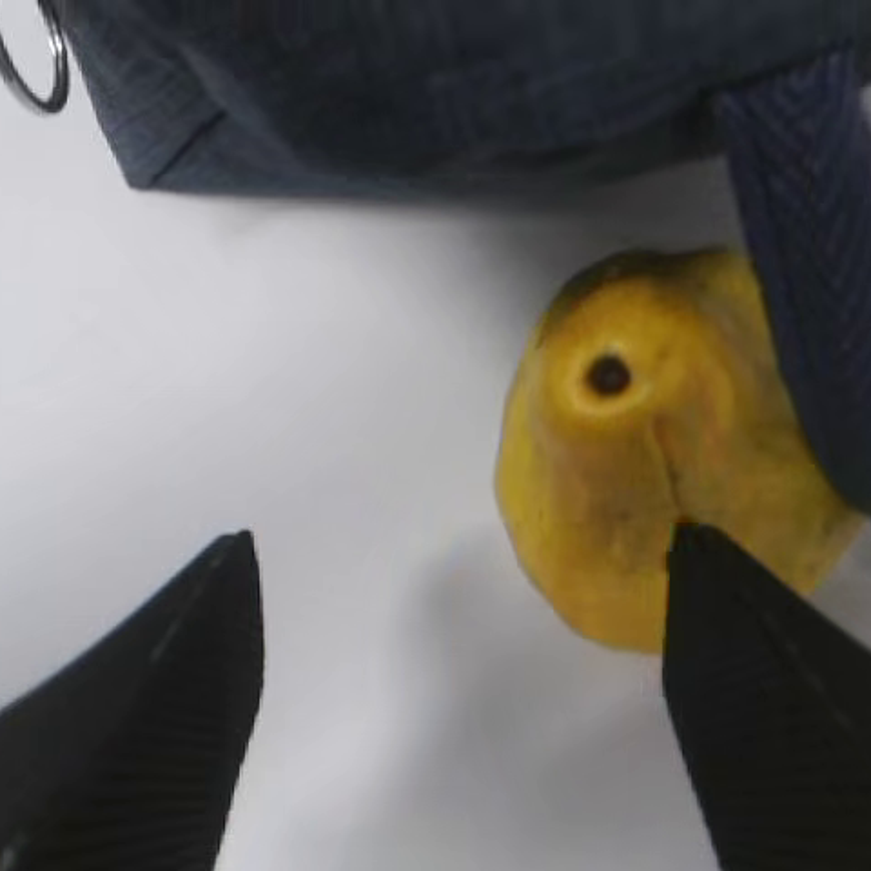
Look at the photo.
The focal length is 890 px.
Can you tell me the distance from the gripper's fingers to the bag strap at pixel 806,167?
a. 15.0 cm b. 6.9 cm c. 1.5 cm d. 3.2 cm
b
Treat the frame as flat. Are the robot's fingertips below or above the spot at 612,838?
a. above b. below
a
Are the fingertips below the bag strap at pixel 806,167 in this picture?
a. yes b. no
a
